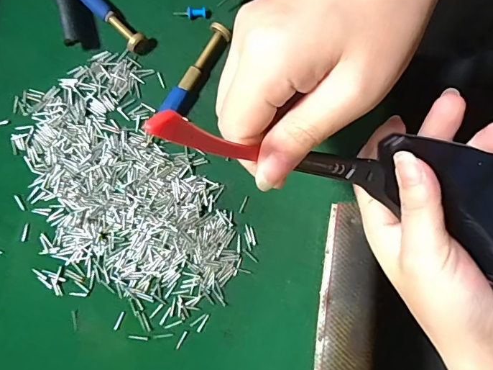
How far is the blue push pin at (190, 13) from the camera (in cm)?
29.5
